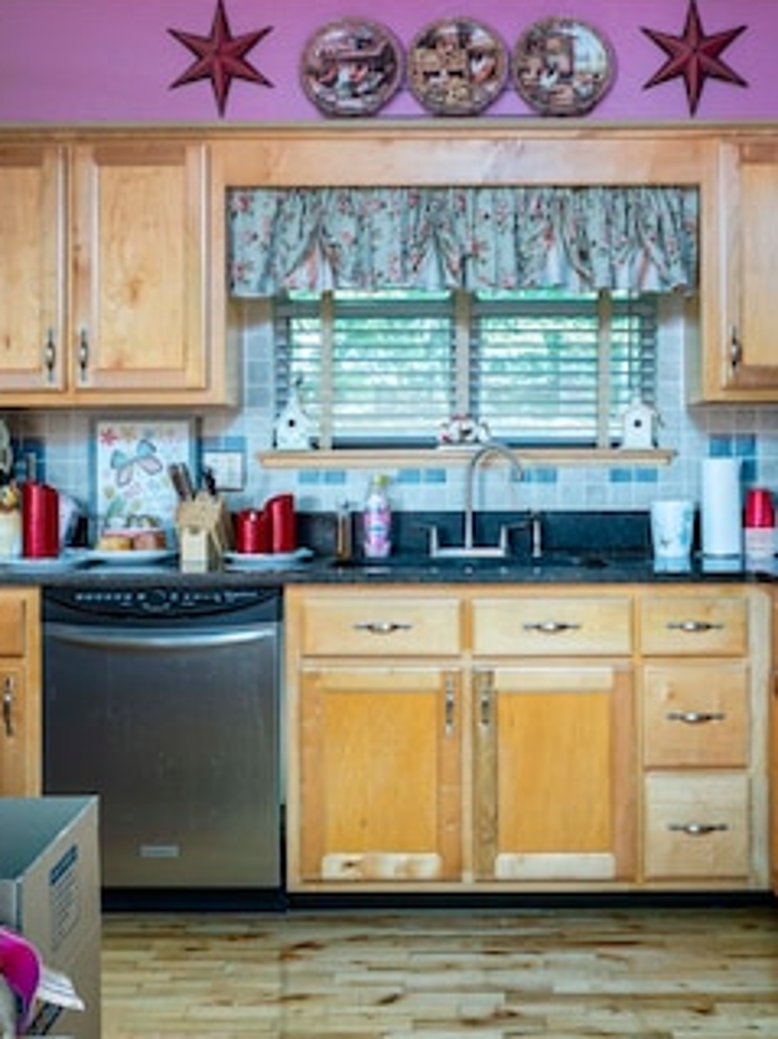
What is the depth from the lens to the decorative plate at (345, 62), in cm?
335.0
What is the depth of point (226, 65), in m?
3.35
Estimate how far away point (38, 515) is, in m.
3.48
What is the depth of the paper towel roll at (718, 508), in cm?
348.0
